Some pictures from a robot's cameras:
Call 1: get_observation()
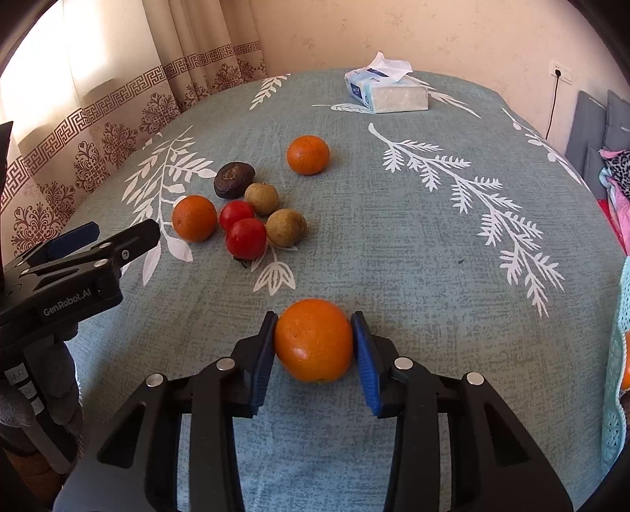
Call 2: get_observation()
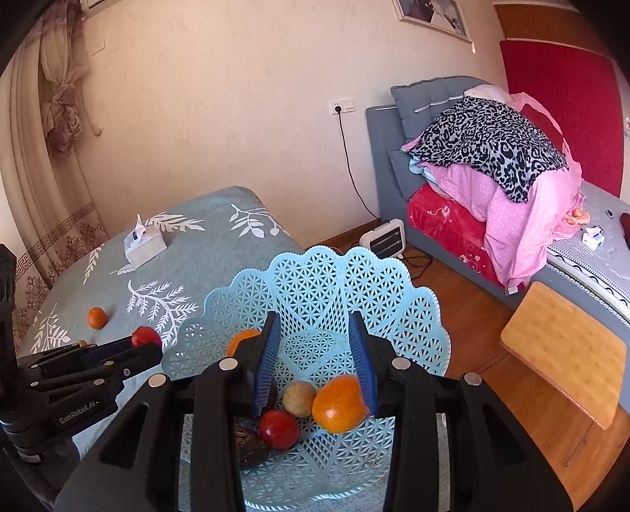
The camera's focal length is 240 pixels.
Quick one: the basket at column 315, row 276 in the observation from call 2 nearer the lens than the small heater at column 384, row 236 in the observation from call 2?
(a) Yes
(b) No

(a)

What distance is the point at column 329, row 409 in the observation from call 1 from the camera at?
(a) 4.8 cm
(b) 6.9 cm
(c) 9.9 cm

(c)

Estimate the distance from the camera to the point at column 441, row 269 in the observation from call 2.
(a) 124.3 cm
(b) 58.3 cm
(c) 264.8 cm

(a)

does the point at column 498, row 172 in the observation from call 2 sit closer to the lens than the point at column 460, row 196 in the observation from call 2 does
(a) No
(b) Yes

(b)

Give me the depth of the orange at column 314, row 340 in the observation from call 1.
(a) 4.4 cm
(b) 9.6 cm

(b)

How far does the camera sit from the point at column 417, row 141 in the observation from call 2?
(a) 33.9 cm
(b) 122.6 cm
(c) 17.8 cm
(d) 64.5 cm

(b)

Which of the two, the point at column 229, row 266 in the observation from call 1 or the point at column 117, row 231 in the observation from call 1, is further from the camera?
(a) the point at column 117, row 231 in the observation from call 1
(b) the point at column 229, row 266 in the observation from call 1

(a)

